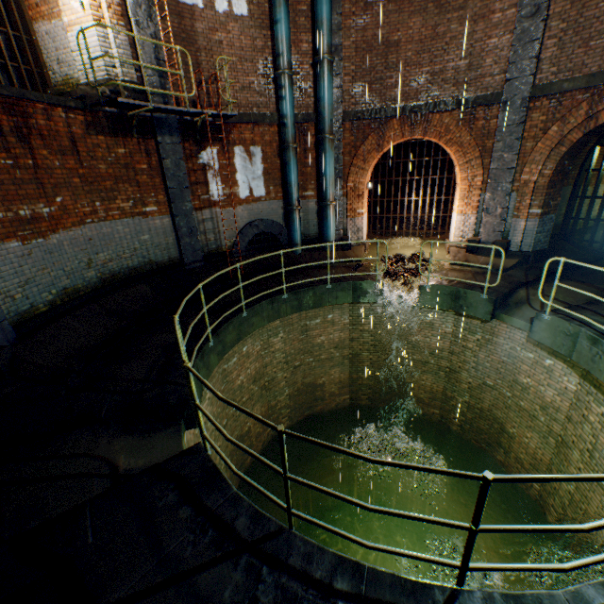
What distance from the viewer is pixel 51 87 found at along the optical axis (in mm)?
8531

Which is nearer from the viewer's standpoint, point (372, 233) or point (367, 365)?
point (367, 365)

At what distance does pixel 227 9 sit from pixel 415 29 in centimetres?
563

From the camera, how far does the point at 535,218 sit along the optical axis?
9273 mm

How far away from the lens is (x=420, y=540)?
1208cm

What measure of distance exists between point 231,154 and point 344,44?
499 cm

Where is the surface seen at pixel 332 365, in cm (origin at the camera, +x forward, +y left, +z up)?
(1048, -106, -221)

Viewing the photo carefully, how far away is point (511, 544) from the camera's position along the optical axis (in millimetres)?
8766

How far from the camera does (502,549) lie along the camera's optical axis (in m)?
9.16

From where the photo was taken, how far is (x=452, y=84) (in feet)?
30.8

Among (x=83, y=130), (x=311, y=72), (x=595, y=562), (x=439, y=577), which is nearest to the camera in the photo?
(x=595, y=562)

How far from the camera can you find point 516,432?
316 inches

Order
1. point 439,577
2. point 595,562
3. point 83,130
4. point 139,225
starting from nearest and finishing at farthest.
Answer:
point 595,562, point 83,130, point 139,225, point 439,577

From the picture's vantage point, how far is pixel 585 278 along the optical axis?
878 cm

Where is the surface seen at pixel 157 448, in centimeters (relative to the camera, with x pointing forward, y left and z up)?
(427, 205, -207)

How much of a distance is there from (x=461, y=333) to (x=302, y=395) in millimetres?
5457

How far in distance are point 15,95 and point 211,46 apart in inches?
213

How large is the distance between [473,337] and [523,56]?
306 inches

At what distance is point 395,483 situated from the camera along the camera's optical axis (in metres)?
12.4

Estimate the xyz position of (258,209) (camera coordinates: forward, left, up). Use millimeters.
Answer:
(10891, 1583, 3318)

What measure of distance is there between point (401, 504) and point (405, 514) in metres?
13.0

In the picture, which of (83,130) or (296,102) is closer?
(83,130)
